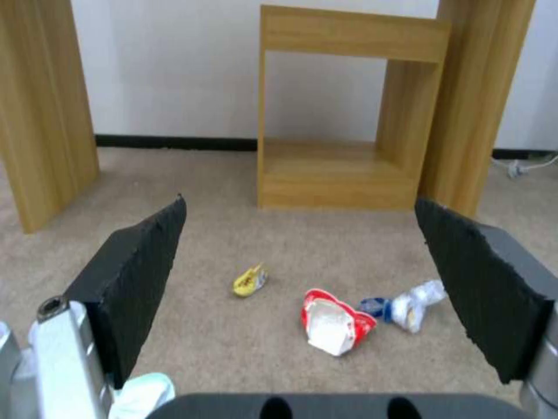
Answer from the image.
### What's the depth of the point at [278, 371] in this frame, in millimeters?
517 mm

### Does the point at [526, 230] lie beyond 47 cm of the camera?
Yes

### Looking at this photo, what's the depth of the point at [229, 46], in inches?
49.8 in

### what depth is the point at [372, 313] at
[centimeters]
61.7 cm

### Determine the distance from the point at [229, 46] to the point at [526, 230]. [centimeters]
130.0 cm

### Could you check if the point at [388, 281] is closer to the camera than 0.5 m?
No

